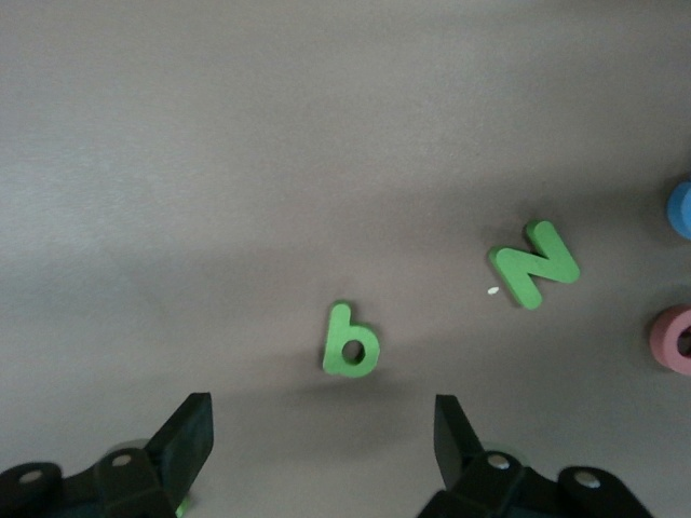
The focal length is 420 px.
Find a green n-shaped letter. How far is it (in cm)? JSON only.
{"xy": [555, 264], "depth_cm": 18.5}
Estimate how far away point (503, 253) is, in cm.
18.3
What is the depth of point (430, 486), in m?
0.205
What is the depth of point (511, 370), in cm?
19.9
